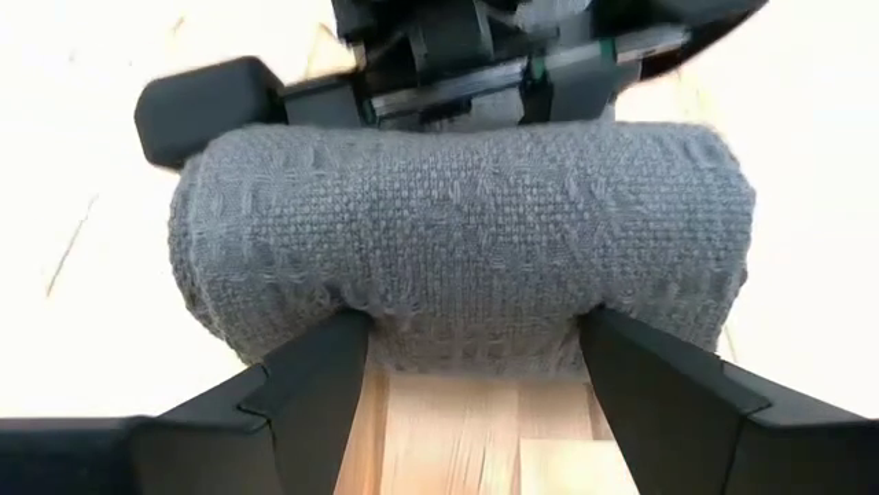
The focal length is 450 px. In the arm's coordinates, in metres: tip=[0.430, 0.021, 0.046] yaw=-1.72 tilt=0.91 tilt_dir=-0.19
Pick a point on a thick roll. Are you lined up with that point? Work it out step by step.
Thick roll: at (462, 235)
Going straight down, the gripper lands at: (483, 324)
Gap right in the image: about -0.007 m
Gap up in the image: about 0.009 m
Image right, in the arm's axes = (cos(yaw), sin(yaw)) = (cos(-1.72), sin(-1.72)) = (-0.149, -0.989)
Image up, in the arm's axes = (-sin(yaw), cos(yaw)) = (0.989, -0.149)
Move = gap right * image right + gap up * image up = -0.007 * (-0.149, -0.989) + 0.009 * (0.989, -0.149) = (0.010, 0.006) m
Goal = tip + move = (0.430, 0.021) + (0.010, 0.006) = (0.440, 0.027) m
Length of the move = sqrt(0.010^2 + 0.006^2) = 0.012 m
Lined up (within 0.02 m)? 0.012 < 0.02, so yes
